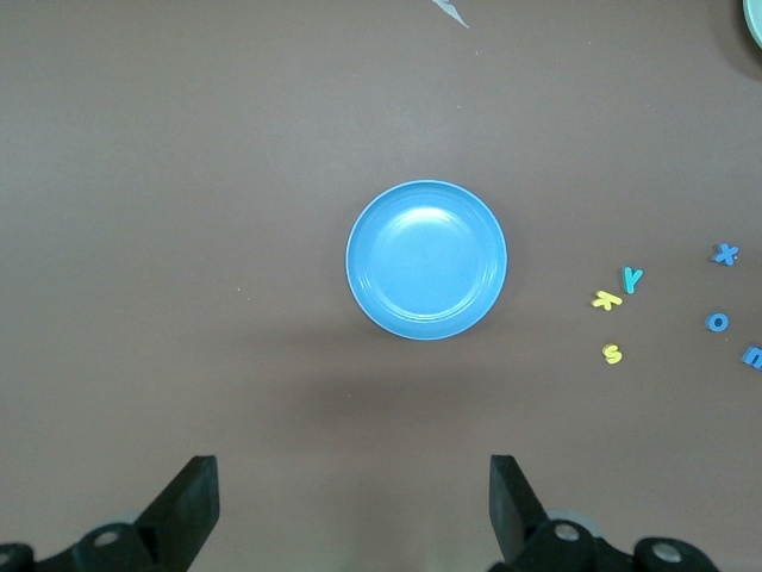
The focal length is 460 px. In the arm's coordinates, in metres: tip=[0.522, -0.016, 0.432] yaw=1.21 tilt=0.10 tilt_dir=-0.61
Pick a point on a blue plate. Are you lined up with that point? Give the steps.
Blue plate: at (426, 253)
Where the gripper would land: (385, 276)
Error right in the picture ≈ 0.053 m
Error up in the picture ≈ 0.029 m
Picture right, in the arm's axes = (cos(yaw), sin(yaw)) = (cos(1.21), sin(1.21)) = (0.353, 0.936)
Picture up, in the arm's axes = (-sin(yaw), cos(yaw)) = (-0.936, 0.353)
Move = error right * picture right + error up * picture up = 0.053 * (0.353, 0.936) + 0.029 * (-0.936, 0.353) = (-0.008, 0.060) m
Target = tip + move = (0.522, -0.016) + (-0.008, 0.060) = (0.514, 0.044) m
Distance to move = sqrt((-0.008)^2 + 0.060^2) = 0.061 m
Lined up (within 0.02 m)? 0.061 >= 0.02, so no
